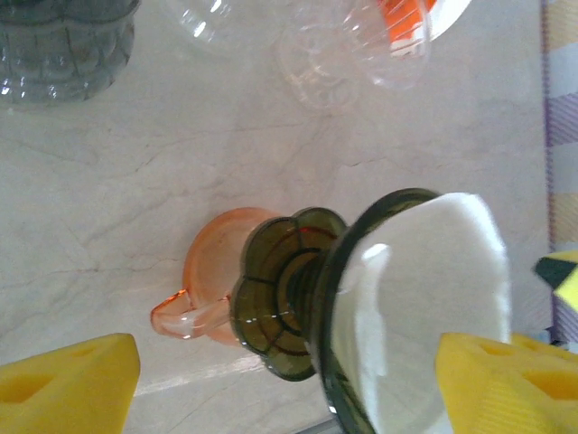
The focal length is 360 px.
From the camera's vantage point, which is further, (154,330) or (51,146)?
(154,330)

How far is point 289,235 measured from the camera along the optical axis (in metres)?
0.195

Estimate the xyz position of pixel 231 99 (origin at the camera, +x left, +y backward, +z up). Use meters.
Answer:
(0.041, -0.280, 0.094)

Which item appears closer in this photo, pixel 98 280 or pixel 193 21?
pixel 98 280

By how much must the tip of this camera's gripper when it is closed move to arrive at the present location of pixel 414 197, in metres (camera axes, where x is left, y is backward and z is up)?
(-0.052, -0.051, 0.043)

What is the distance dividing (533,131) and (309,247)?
1.858 feet

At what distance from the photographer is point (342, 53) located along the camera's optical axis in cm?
34.7

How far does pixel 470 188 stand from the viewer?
1.529 feet

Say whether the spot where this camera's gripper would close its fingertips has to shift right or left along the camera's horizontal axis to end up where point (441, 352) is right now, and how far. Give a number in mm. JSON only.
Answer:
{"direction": "right", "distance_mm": 40}

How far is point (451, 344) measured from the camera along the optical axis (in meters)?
0.086

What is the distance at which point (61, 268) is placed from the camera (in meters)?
0.214

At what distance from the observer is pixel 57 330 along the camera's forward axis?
0.695ft

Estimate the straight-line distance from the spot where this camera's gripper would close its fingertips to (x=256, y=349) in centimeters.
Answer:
9.6

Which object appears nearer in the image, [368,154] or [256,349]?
[256,349]

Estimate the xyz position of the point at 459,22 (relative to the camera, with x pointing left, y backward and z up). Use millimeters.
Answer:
(-233, -466, 260)

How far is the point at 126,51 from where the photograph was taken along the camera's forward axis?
216 mm

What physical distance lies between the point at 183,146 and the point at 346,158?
0.160 m

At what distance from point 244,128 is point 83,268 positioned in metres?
0.154

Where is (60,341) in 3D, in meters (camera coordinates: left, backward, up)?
(0.135, -0.213, -0.075)

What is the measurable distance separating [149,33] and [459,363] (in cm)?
26.9

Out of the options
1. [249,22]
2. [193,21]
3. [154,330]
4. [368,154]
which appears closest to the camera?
[154,330]

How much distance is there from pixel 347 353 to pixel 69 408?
0.263ft

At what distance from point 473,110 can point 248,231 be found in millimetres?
380

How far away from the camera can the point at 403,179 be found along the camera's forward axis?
391 millimetres

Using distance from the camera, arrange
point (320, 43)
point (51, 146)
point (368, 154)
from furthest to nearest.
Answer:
point (368, 154), point (320, 43), point (51, 146)

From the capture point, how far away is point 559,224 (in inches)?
25.03

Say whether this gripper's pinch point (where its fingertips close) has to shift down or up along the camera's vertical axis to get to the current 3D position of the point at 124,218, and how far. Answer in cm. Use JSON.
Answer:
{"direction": "up", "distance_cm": 3.5}
